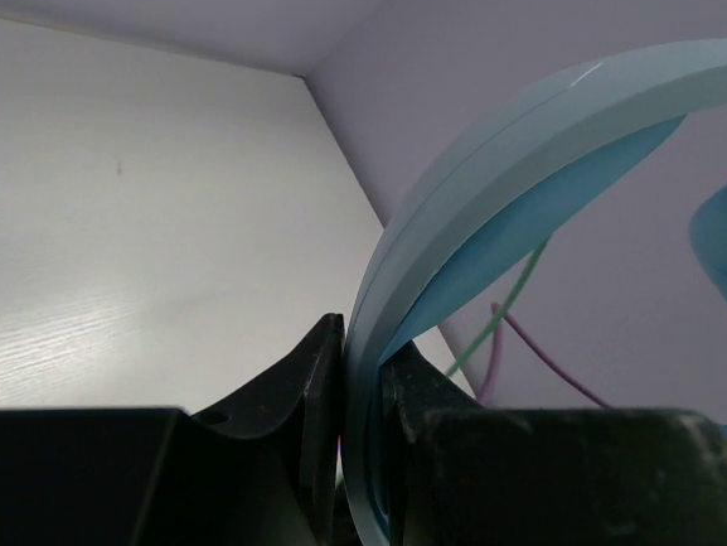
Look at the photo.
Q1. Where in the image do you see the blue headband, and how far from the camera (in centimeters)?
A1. x=503, y=175, 9.0 cm

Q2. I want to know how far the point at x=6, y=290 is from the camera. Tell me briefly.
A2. Around 41.9 cm.

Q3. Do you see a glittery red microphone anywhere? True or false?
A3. False.

